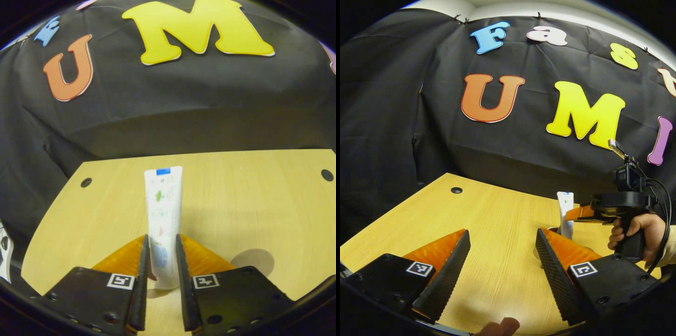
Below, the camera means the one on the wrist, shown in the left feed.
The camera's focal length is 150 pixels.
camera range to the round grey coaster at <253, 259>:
0.199m
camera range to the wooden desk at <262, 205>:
0.293m
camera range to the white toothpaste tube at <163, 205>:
0.132m
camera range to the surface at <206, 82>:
0.339m
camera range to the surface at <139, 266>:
0.084m
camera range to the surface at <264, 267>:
0.176m
